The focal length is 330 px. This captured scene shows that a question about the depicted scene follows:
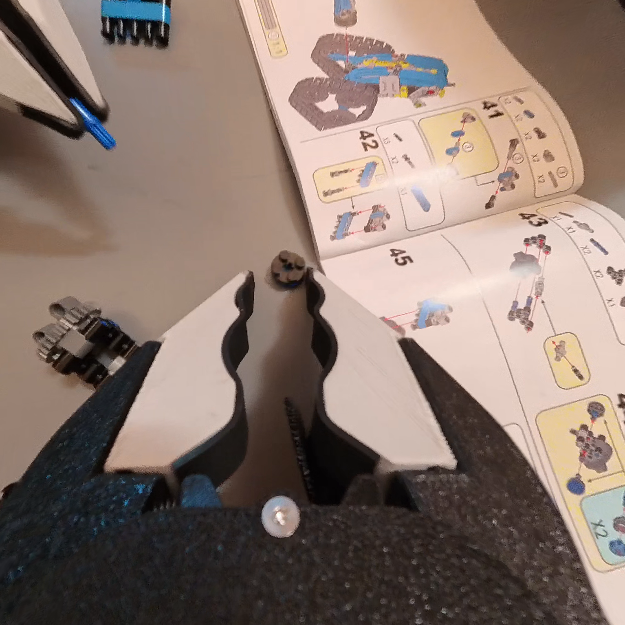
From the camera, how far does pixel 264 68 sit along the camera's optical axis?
17.7cm

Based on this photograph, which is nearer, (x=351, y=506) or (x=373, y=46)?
(x=351, y=506)

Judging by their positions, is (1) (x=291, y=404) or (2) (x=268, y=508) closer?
(2) (x=268, y=508)

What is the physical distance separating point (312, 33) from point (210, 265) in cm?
14.6

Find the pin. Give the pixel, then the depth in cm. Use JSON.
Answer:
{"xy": [95, 128], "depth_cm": 9.8}

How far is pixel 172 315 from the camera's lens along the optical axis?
0.485 ft

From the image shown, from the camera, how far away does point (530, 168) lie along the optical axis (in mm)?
159

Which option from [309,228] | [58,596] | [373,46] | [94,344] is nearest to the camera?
[58,596]

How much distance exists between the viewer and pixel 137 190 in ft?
0.53

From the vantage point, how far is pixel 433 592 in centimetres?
4.6

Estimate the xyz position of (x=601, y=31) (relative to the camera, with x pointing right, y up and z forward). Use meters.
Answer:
(0.156, 0.154, 0.192)

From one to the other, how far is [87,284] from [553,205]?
0.733 ft

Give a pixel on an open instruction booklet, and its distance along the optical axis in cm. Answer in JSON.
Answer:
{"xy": [444, 128], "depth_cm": 16.1}

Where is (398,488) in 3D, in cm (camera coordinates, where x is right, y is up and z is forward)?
(1.6, -3.3, 6.4)

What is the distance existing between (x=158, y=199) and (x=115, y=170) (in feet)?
0.10

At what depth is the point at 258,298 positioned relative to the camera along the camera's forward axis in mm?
152

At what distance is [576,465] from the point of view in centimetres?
13.9

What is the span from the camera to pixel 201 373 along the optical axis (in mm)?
81

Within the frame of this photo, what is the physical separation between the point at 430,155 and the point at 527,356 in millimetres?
97
